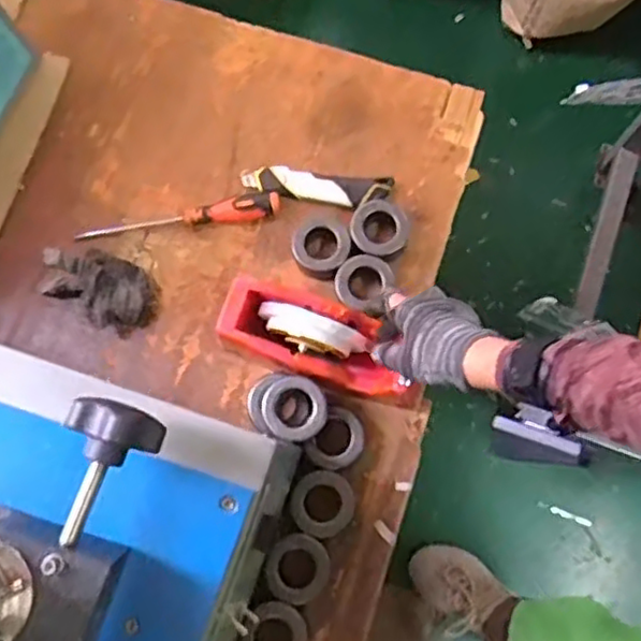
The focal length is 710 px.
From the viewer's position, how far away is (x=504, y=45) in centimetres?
146.4

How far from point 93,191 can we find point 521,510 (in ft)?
3.134

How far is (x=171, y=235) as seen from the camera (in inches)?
31.01

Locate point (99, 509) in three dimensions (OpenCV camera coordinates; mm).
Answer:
(-157, 133, 520)

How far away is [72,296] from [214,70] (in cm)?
30.0

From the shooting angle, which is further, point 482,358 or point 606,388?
point 482,358

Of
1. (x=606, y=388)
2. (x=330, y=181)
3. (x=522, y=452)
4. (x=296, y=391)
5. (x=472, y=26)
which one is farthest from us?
(x=472, y=26)

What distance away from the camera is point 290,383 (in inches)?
26.38

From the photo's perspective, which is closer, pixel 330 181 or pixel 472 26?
pixel 330 181

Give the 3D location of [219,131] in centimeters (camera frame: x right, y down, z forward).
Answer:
(-11.3, -21.3, 79.1)

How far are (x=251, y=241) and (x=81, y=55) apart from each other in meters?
0.303

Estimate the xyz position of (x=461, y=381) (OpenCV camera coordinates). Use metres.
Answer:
(0.109, 0.047, 0.551)

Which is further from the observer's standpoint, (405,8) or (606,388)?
(405,8)

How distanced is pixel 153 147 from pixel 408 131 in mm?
288

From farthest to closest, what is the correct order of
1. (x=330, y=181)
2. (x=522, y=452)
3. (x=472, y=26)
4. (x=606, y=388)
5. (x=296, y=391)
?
(x=472, y=26), (x=330, y=181), (x=296, y=391), (x=522, y=452), (x=606, y=388)

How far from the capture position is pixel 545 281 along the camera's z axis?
1359 millimetres

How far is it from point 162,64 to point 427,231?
357mm

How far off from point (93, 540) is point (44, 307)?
0.342 meters

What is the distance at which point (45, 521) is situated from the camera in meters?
0.522

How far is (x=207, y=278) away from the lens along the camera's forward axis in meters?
0.771

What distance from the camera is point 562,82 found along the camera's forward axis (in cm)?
141.9

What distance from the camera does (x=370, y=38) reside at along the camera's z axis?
1565 millimetres

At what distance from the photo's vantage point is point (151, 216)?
784mm
